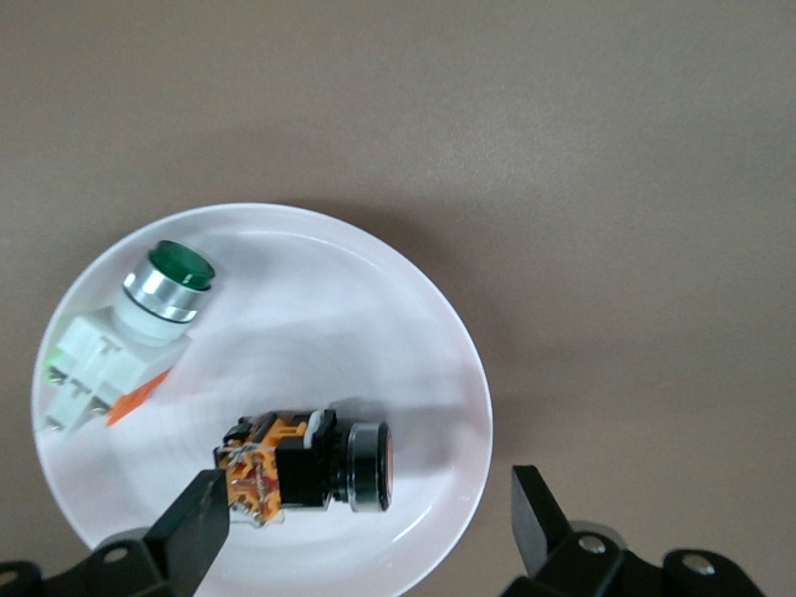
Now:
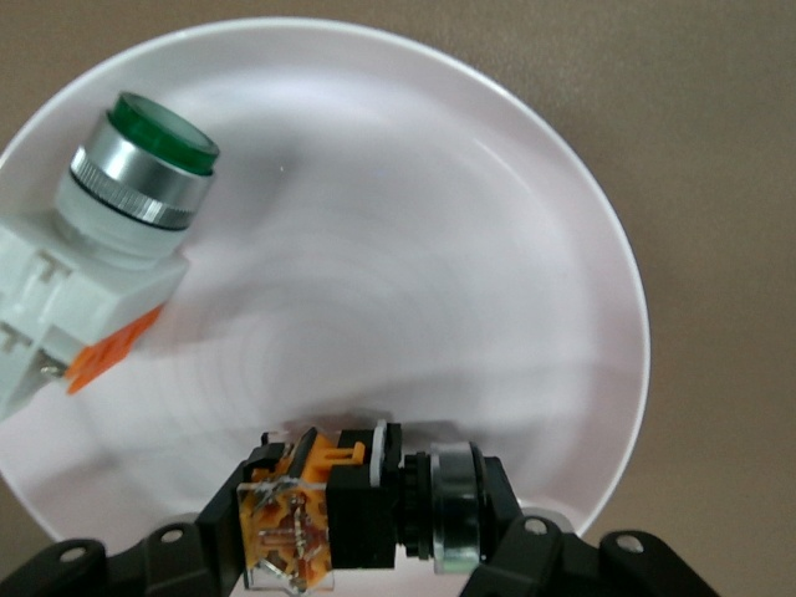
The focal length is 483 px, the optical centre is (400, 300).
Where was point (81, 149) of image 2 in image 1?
[131, 274]
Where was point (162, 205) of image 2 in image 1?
[175, 309]
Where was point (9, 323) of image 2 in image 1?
[78, 380]
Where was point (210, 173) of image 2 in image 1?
[208, 288]
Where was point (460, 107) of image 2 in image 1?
[365, 250]
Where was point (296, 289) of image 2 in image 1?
[262, 359]
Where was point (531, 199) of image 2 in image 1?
[414, 305]
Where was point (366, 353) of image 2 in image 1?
[308, 405]
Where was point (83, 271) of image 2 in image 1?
[127, 348]
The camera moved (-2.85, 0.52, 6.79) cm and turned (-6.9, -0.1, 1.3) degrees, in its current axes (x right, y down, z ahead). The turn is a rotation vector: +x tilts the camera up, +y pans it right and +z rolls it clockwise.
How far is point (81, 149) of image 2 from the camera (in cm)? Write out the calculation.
Match in image 1: (131, 274)
Lens distortion: small
With the camera's turn undone = (131, 274) rotated by (6.9, 0.1, -1.3) degrees = (127, 221)
Parallax in y = 221 − 149 = 72 px
Pixels from centre = 221 − 300 = -79 px
Depth = (focal length × move down − pixels from centre × move ahead) / parallax = (483 × 0.52 − (-79) × 6.79) / 72 = (251.16 − (-536.41)) / 72 = 787.57 / 72 = 10.9 cm
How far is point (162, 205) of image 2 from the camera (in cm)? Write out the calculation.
Match in image 1: (175, 309)
Lens distortion: small
With the camera's turn undone = (175, 309) rotated by (6.9, 0.1, -1.3) degrees = (175, 256)
Parallax in y = 256 − 205 = 51 px
Pixels from centre = 256 − 300 = -44 px
Depth = (focal length × move down − pixels from centre × move ahead) / parallax = (483 × 0.52 − (-44) × 6.79) / 51 = (251.16 − (-298.76)) / 51 = 549.92 / 51 = 10.8 cm
